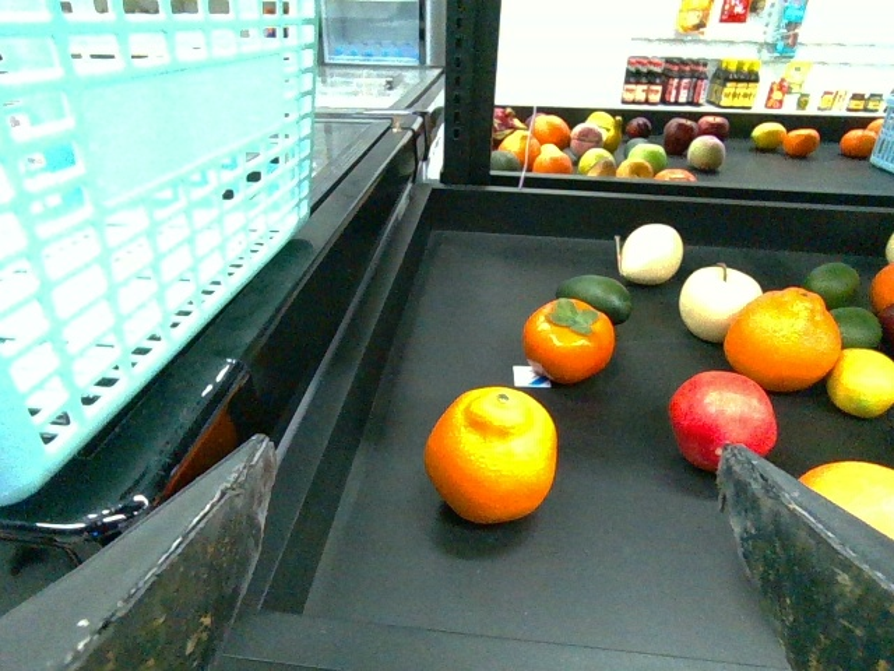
What's the approach distance from the fingertips to the pale blue basket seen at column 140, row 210 (centimeters)? Use a full sentence.
Answer: The axial distance from the jaws to the pale blue basket is 15.4 cm.
Left/right offset of the pale blue basket with respect to the end effector (centimeters)? Use a full sentence.
Answer: The lateral offset of the pale blue basket from the gripper fingertips is 13.9 cm left.
Can you tell me the distance from the gripper's fingers to the dimpled orange fruit (centimeters)? Use a full sentence.
Answer: The dimpled orange fruit is located 28.8 cm from the end effector's fingertips.
